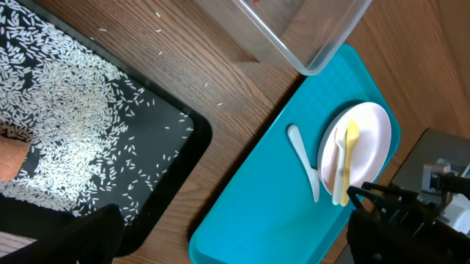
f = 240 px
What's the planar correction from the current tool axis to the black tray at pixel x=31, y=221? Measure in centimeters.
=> It's 20 centimeters to the left and 11 centimeters down in the gripper's frame.
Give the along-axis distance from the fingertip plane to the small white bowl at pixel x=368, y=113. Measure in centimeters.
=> 33 centimeters along the approach axis.
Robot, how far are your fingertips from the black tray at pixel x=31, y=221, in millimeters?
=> The black tray at pixel x=31, y=221 is 252 millimeters away.
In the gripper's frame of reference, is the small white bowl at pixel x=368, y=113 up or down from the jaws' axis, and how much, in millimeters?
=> Move 86 millimeters down.
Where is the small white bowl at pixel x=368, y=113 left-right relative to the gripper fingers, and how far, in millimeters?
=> Looks like 240 millimeters to the right.
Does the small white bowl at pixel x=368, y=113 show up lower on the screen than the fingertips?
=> No.
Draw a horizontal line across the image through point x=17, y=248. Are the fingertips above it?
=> Yes.
